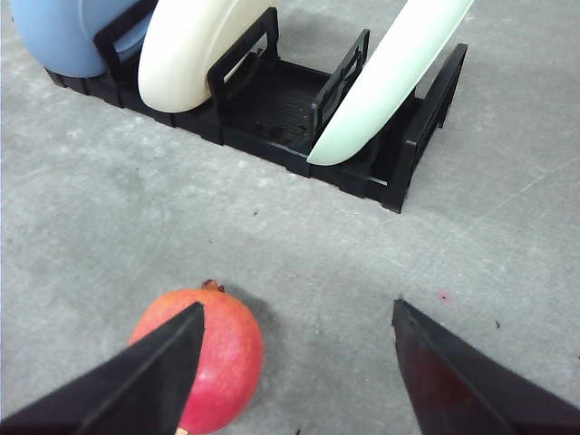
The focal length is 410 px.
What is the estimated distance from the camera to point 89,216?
13.61 inches

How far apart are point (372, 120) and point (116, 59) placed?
0.28 m

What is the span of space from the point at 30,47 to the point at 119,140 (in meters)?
0.10

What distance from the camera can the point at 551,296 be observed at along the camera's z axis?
0.28m

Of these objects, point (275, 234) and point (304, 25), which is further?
point (304, 25)

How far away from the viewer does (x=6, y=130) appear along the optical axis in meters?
0.41

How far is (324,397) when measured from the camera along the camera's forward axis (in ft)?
0.84

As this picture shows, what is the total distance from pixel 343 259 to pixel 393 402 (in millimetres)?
102

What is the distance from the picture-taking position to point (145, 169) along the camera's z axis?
1.220 ft

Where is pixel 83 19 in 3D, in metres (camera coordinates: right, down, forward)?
(-0.176, -0.162, 0.338)

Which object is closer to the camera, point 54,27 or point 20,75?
point 54,27

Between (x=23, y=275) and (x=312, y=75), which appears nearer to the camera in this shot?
(x=23, y=275)

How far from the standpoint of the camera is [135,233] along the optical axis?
1.096 ft

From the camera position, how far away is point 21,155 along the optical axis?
0.39 m

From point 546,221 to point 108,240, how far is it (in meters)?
0.34

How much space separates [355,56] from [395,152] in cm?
8.8

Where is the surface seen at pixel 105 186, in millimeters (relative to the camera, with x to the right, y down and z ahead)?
(-170, -27, 363)

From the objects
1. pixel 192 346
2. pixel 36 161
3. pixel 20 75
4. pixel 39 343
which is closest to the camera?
pixel 192 346

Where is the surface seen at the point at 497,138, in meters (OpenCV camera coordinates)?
(0.177, -0.070, 0.367)

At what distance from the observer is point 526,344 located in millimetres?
267

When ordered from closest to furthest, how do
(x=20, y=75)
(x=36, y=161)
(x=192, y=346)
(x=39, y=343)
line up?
(x=192, y=346)
(x=39, y=343)
(x=36, y=161)
(x=20, y=75)

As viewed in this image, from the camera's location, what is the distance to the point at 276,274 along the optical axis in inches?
12.06

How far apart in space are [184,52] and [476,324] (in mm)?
275
